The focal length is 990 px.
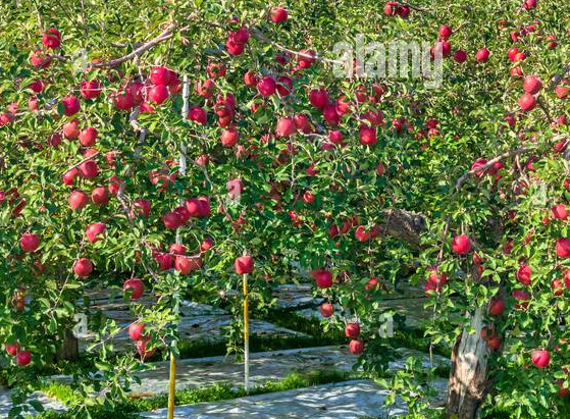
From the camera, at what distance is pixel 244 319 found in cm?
1188

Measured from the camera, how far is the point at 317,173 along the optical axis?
20.7 feet

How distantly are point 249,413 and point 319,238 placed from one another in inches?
180

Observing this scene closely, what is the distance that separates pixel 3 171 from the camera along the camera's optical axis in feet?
23.8

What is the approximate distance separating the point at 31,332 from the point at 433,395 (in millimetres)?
4197

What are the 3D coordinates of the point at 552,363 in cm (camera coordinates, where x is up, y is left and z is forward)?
(-106, -184, 680)

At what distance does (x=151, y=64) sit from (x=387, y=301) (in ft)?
32.7

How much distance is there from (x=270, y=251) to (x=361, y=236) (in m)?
0.68

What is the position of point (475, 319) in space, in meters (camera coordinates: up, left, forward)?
(-0.92, -1.59, 8.22)

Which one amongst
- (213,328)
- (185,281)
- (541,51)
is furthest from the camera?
(213,328)

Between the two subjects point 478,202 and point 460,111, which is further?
point 460,111

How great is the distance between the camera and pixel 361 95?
289 inches

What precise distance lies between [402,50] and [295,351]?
6.14 metres

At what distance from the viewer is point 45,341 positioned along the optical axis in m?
8.39

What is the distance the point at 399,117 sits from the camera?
26.0 ft

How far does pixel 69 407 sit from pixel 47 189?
3.94 metres

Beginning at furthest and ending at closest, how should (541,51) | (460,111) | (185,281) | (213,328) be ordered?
(213,328) > (460,111) > (541,51) > (185,281)

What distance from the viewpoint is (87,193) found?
19.4 ft

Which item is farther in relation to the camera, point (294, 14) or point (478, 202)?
point (294, 14)

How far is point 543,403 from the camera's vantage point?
6682 millimetres

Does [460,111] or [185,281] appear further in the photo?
[460,111]

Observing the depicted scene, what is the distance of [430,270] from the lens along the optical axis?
697 centimetres

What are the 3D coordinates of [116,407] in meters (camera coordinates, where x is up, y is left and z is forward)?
(-1.99, 1.69, 10.53)
